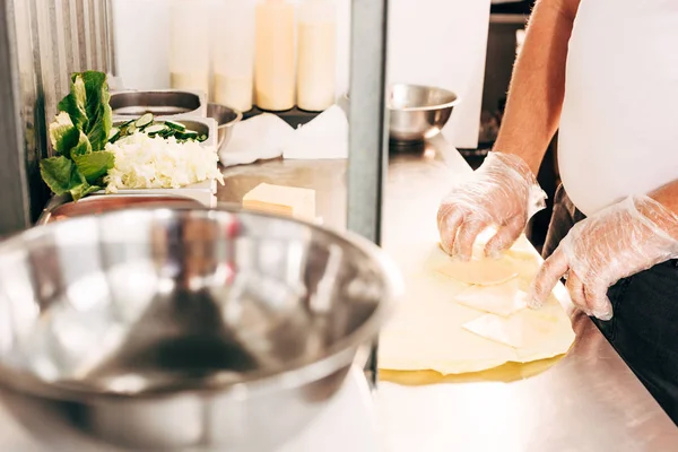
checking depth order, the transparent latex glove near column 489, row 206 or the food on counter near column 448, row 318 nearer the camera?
food on counter

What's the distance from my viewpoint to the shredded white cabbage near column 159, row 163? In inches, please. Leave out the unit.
77.7

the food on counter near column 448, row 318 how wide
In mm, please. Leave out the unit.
264

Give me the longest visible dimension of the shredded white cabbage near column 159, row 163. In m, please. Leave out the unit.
0.185

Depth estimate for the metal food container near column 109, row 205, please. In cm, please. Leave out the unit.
185.1

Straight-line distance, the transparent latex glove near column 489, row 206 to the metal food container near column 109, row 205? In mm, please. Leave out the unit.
653

